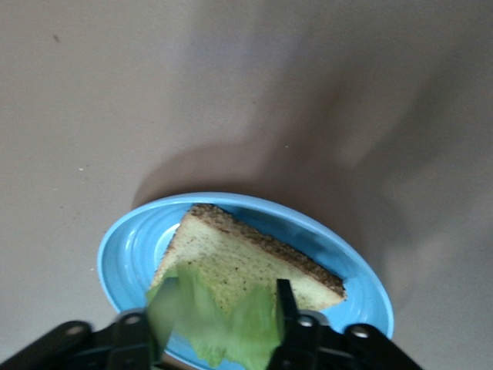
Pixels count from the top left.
Before approaching the bottom bread slice at x=247, y=266, how far must I move horizontally and vertically to be lined up in millimeters? No need to be exact.
=> 11 right and 9 up
What's the approach distance from the fingertips to the bottom bread slice at x=247, y=266 in millimeters? No need to be exact. Digits only.
=> 19
